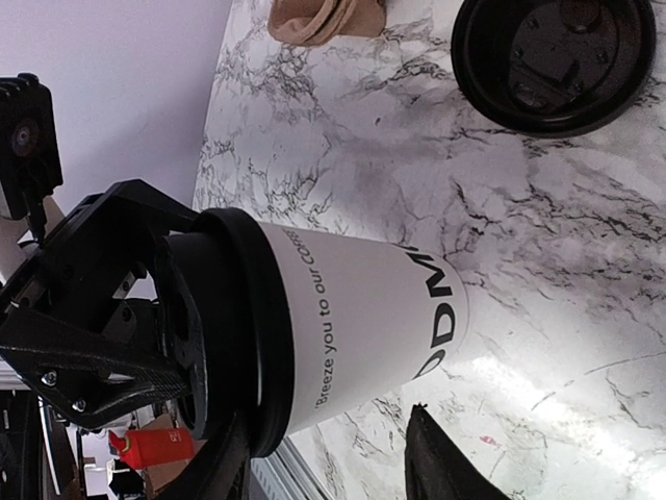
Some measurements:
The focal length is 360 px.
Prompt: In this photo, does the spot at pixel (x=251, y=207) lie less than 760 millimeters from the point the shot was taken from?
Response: yes

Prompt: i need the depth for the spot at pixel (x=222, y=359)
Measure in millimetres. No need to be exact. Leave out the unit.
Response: 87

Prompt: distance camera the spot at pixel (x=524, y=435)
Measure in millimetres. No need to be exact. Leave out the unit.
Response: 126

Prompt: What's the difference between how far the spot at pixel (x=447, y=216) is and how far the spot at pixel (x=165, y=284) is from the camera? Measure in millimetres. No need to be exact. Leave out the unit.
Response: 59

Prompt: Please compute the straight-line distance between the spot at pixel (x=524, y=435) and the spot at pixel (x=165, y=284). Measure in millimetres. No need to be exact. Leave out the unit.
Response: 158

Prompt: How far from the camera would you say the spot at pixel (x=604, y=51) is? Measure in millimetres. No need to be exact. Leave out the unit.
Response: 96

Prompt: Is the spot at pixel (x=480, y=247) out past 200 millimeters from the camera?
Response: no

